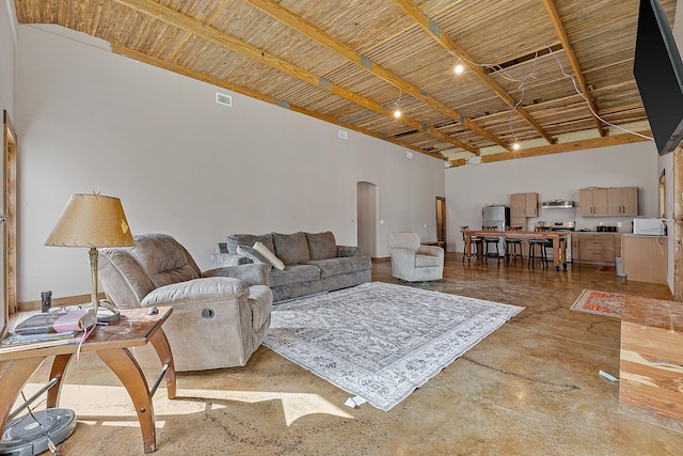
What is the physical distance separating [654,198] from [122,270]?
10574 mm

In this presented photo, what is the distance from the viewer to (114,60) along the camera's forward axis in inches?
172

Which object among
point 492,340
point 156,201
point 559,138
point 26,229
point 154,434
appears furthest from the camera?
point 559,138

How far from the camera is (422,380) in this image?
2064 mm

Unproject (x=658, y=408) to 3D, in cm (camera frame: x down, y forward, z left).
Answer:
(100, 171, -176)

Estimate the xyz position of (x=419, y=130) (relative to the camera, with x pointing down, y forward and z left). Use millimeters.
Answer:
(-2593, 8211, -2095)

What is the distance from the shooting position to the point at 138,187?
14.9 feet

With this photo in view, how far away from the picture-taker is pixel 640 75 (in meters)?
2.15

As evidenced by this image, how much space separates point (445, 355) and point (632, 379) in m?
1.10

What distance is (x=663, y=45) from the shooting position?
66.9 inches

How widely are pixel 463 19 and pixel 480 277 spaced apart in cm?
426

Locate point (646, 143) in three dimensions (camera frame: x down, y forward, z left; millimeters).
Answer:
(-2075, 7566, -7498)

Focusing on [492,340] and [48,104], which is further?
[48,104]

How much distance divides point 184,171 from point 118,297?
11.1 feet

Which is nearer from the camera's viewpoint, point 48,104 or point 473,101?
point 48,104

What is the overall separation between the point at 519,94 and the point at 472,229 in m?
5.23

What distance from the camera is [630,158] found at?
777 centimetres

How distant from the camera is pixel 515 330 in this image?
303 centimetres

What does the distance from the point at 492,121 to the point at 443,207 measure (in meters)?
4.38

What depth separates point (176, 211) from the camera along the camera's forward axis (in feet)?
15.9

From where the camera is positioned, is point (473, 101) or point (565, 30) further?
point (473, 101)

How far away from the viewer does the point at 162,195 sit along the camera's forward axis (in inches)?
186

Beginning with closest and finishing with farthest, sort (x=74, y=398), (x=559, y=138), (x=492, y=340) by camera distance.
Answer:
(x=74, y=398)
(x=492, y=340)
(x=559, y=138)
